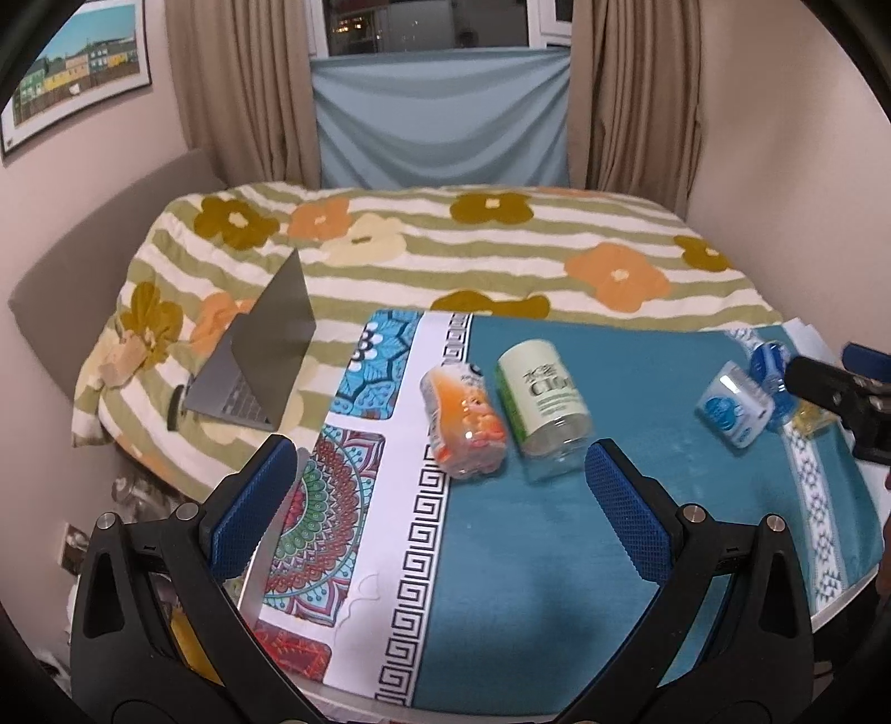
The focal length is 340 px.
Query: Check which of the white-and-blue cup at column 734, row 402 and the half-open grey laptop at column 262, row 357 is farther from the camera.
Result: Of the white-and-blue cup at column 734, row 402 and the half-open grey laptop at column 262, row 357, the more distant from the viewpoint is the half-open grey laptop.
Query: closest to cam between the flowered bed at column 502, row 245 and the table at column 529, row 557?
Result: In the comparison between the flowered bed at column 502, row 245 and the table at column 529, row 557, the closer to the camera is the table.
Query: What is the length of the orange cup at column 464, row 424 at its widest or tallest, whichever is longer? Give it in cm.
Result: The longest side of the orange cup at column 464, row 424 is approximately 10.1 centimeters.
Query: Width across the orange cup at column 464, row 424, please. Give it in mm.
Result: The orange cup at column 464, row 424 measures 53 millimeters across.
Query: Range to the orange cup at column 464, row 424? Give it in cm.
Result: The estimated depth of the orange cup at column 464, row 424 from the camera is 24.9 centimeters.
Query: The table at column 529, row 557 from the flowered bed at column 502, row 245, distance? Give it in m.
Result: The distance of the table at column 529, row 557 from the flowered bed at column 502, row 245 is about 0.795 meters.
